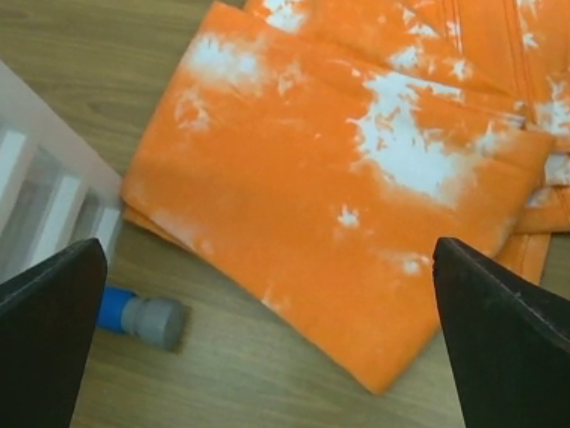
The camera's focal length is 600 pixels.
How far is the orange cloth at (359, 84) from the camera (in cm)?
43.0
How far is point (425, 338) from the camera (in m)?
0.368
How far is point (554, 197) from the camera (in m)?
0.392
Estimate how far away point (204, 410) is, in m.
0.384
